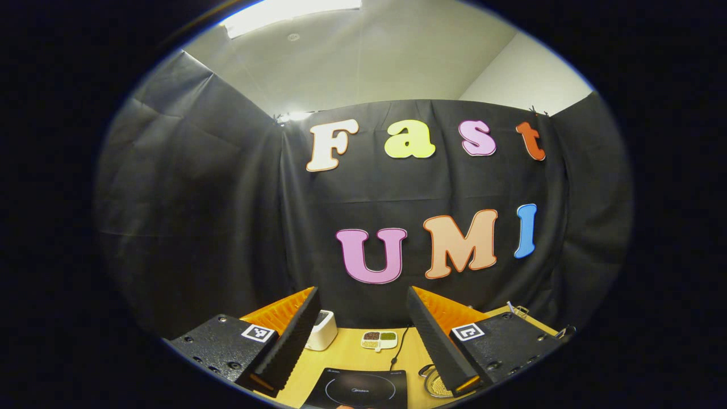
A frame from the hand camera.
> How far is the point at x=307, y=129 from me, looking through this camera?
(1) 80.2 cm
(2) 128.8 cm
1
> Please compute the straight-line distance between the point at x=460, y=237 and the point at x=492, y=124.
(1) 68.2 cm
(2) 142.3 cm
1
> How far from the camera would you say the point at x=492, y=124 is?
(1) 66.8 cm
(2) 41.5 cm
1
